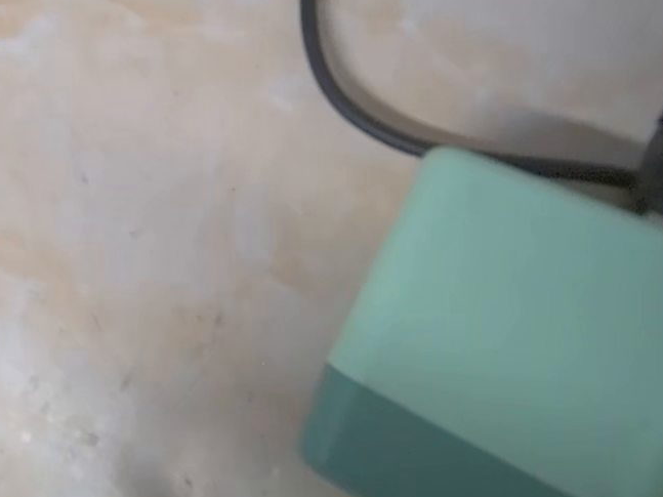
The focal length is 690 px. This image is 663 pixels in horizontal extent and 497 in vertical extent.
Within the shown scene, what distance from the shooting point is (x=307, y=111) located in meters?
0.123

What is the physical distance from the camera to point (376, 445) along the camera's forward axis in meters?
0.094

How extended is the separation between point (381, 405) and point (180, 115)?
0.062 m

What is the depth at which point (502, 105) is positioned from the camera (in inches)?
4.71

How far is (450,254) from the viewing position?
93 millimetres

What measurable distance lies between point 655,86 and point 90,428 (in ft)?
0.350

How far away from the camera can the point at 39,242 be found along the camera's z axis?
0.129 meters

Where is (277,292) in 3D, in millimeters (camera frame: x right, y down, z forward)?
(-10, 7, 124)

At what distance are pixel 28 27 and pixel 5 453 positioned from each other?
0.269 feet

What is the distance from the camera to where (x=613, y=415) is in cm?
9.1

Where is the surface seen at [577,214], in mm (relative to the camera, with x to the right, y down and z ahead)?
(27, -4, 92)

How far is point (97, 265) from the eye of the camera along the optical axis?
0.418ft

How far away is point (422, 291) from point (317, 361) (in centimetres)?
3.6

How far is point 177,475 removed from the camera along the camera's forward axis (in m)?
0.126

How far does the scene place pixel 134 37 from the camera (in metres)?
0.126

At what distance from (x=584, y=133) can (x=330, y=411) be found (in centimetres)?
5.7

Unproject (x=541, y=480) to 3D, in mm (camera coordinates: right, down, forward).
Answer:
(22, 25, 92)
